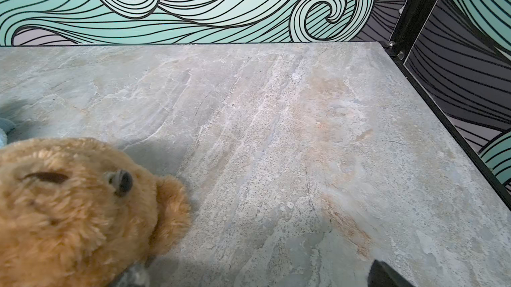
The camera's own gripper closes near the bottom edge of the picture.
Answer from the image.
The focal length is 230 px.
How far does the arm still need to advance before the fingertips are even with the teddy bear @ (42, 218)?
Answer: Around 1.0 centimetres
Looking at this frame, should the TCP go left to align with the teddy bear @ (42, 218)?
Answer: Yes
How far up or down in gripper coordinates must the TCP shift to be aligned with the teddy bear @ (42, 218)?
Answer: 2.1 centimetres up
